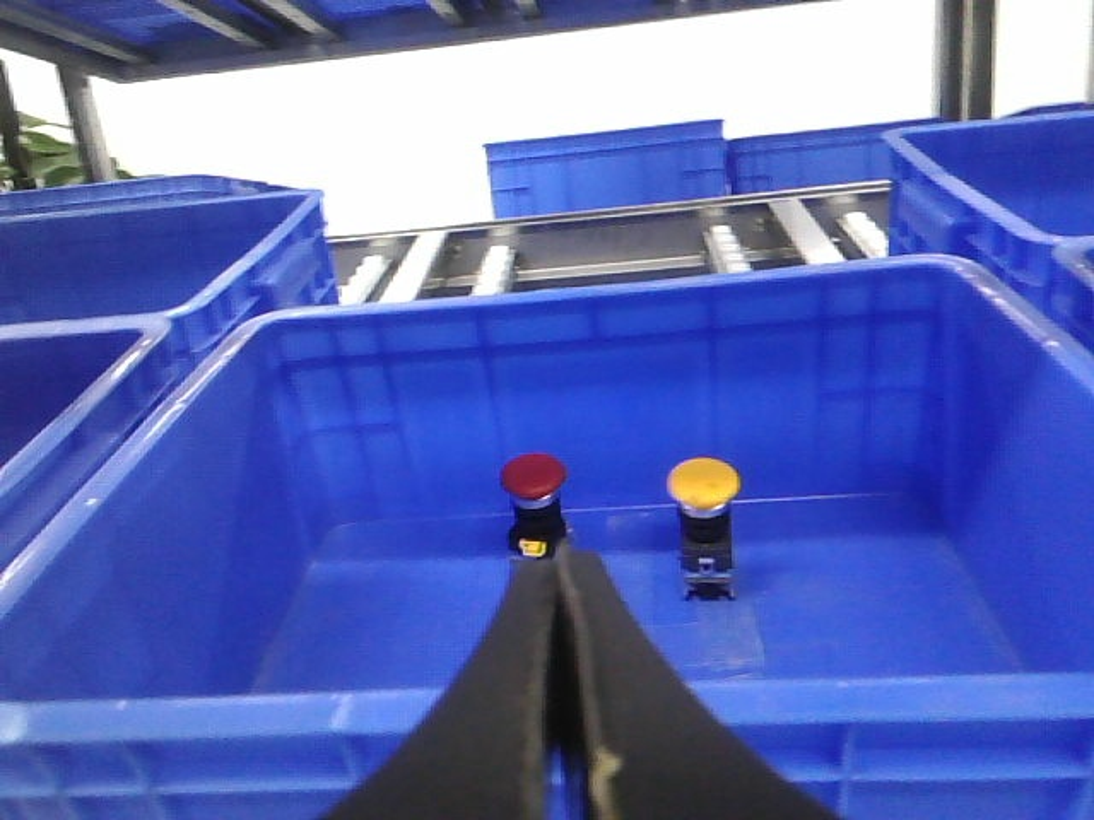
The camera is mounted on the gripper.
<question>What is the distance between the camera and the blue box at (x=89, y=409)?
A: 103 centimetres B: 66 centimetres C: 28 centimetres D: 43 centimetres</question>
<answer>D</answer>
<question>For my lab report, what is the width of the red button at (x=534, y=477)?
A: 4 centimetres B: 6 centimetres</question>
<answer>A</answer>
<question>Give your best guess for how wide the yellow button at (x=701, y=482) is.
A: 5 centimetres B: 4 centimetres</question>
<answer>B</answer>
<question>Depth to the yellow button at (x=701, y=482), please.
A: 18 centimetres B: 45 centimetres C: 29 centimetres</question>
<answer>B</answer>
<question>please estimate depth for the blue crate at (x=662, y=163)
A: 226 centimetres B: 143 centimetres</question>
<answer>B</answer>
